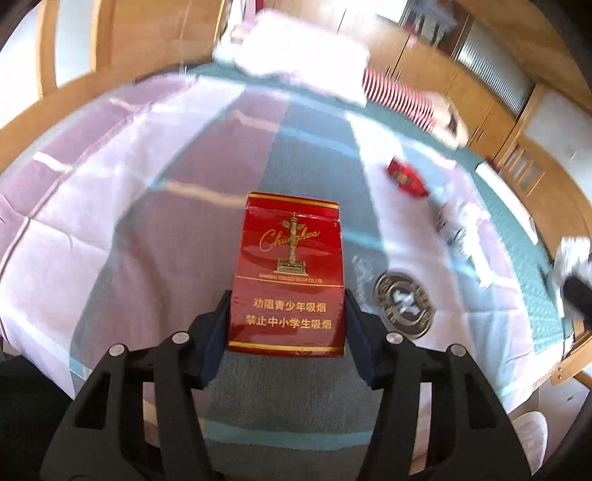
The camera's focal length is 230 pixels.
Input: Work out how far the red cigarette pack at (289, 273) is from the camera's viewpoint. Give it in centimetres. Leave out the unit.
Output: 10.9
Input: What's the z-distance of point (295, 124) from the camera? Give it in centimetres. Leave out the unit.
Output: 40.6
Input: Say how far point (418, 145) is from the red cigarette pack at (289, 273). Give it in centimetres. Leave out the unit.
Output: 70.6
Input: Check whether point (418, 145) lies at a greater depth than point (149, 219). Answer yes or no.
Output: yes
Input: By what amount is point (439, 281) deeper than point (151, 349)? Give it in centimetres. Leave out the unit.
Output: 17.3
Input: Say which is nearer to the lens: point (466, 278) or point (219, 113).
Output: point (466, 278)
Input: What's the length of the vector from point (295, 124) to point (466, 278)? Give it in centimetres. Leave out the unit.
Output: 40.6
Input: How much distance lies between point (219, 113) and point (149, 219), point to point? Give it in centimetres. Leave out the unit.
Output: 27.8
